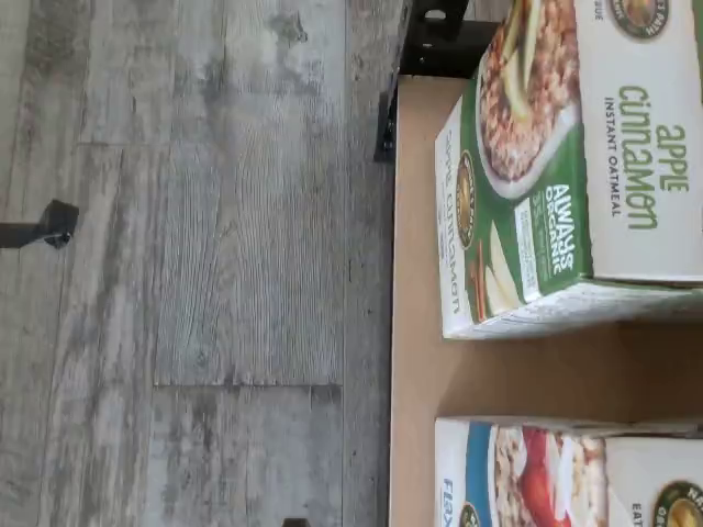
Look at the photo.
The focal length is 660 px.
Can you estimate how far the surface at (214, 281) is from the surface at (110, 98)? 16.2 cm
What's the depth of the surface at (110, 98) in this frame? Around 50.3 cm.
Is the surface at (291, 158) less than 110 cm out from the lens? Write 1 for yes and 0 for no. 1
Give the depth of the surface at (301, 186) relative to the camera. Around 49.9 cm.
What is the depth value of the surface at (214, 281)? 48.1 cm from the camera.
Estimate the real-world distance between the surface at (291, 158) and the surface at (294, 135). approx 1.9 cm
how far is the surface at (92, 309) from the surface at (301, 186) in real life It's about 17.4 cm.
What distance separates the surface at (294, 135) from the camera? It's roughly 50.6 cm from the lens.
